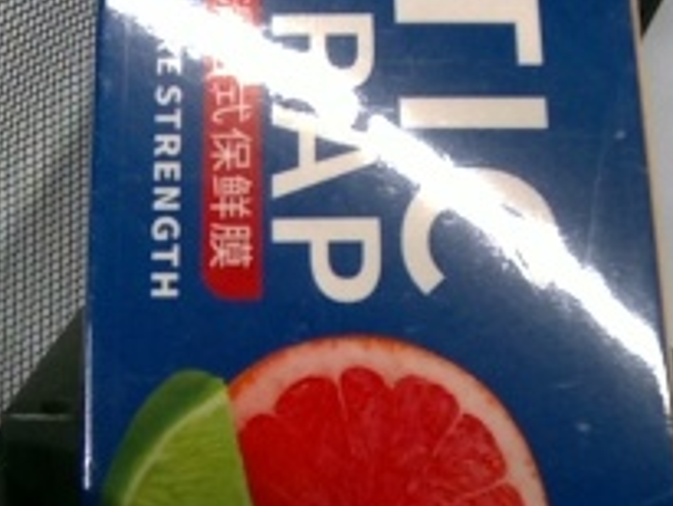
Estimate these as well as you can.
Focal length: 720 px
Straight-line distance, the box at <375, 303> to point <27, 126>: 250 millimeters.
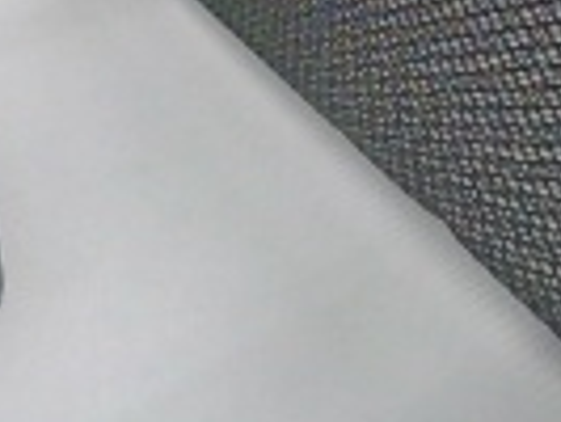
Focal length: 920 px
Straight-line distance, point <335, 343> to point <2, 217>: 96 millimeters.
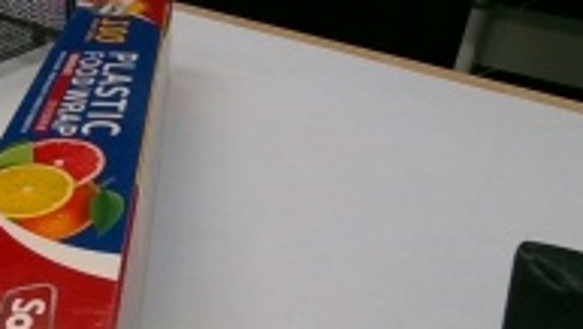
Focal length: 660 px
Straight-line distance, point <209, 134> to the box at <40, 270>: 207 millimeters.
